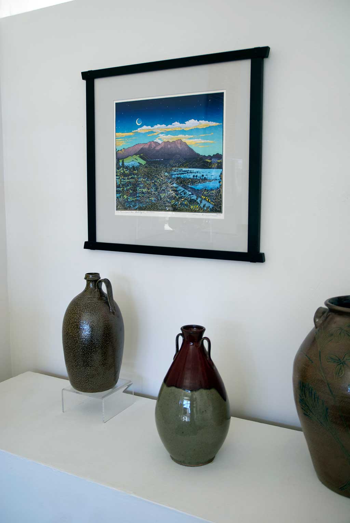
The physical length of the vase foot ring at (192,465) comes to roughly 0.09 m.
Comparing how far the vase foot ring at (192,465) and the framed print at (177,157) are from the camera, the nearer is the vase foot ring.
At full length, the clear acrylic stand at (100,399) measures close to 0.21 m.
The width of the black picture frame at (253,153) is 0.55 m.
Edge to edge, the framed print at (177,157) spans 0.56 m.
